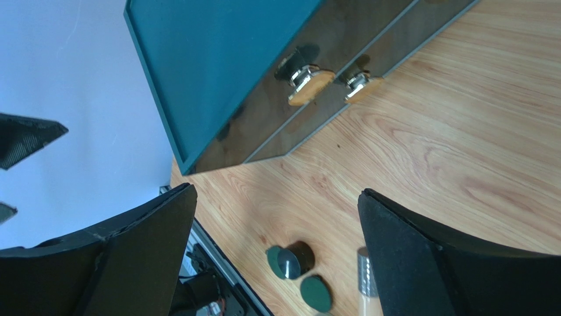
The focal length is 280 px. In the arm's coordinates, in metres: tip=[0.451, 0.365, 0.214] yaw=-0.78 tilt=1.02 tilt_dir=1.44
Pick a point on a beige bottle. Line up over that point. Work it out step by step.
Beige bottle: pixel (369, 299)
Where the gripper would land: (411, 154)
Gap right in the picture: about -0.028 m
Gap up in the picture: about -0.162 m
Picture right, in the arm's axes = (cos(yaw), sin(yaw)) = (cos(-0.78), sin(-0.78)) = (0.711, -0.703)
Picture up, in the arm's axes = (-sin(yaw), cos(yaw)) = (0.703, 0.711)
Move = gap right * picture right + gap up * picture up = -0.028 * (0.711, -0.703) + (-0.162) * (0.703, 0.711) = (-0.134, -0.095) m
Target = tip + move = (0.451, 0.365) + (-0.134, -0.095) = (0.317, 0.270) m
Distance to move = sqrt((-0.134)^2 + (-0.095)^2) = 0.164 m
Lined up before the move (within 0.02 m)? 0.164 >= 0.02, so no
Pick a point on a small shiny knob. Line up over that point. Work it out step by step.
Small shiny knob: pixel (310, 79)
Where the gripper would land: (411, 154)
Gap right in the picture: about -0.024 m
Gap up in the picture: about 0.064 m
Picture right, in the arm's axes = (cos(yaw), sin(yaw)) = (cos(-0.78), sin(-0.78)) = (0.711, -0.703)
Picture up, in the arm's axes = (-sin(yaw), cos(yaw)) = (0.703, 0.711)
Move = gap right * picture right + gap up * picture up = -0.024 * (0.711, -0.703) + 0.064 * (0.703, 0.711) = (0.028, 0.062) m
Target = tip + move = (0.451, 0.365) + (0.028, 0.062) = (0.479, 0.427) m
Distance to move = sqrt(0.028^2 + 0.062^2) = 0.068 m
Lined up before the move (within 0.02 m)? 0.068 >= 0.02, so no
